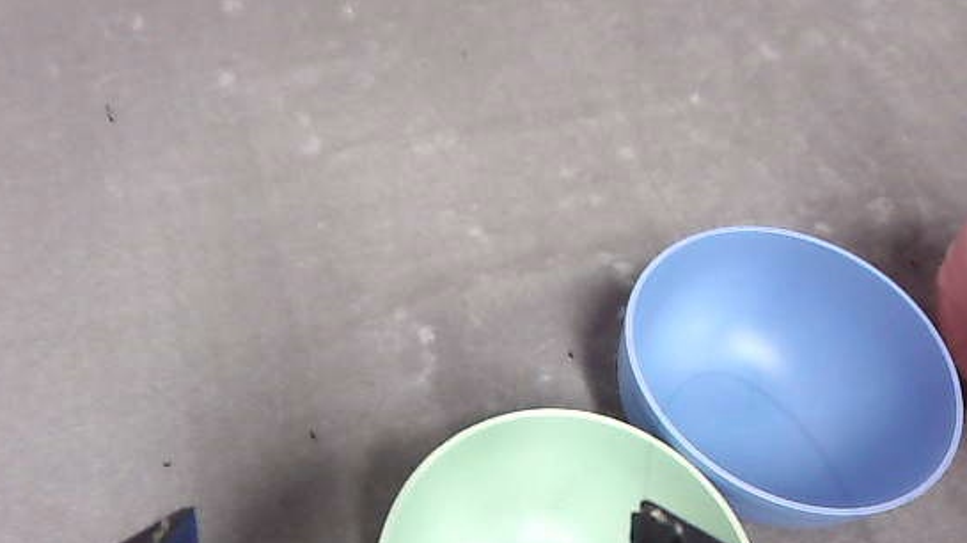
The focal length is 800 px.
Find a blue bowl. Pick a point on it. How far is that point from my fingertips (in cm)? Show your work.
Where the fingertips would meet: at (415, 531), depth ≈ 13.3 cm
Blue bowl: at (779, 359), depth ≈ 42.4 cm
Ahead = object depth - fingertip depth = 42.4 - 13.3 = 29.1 cm
Right of the fingertips ≈ 19.1 cm
Down from the fingertips ≈ -3.2 cm
Total distance = sqrt(ahead^2 + right^2 + down^2) = sqrt(29.1^2 + 19.1^2 + (-3.2)^2) = 35.0 cm
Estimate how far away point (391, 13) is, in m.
0.57
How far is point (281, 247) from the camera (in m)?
0.47
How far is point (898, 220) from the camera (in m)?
0.49
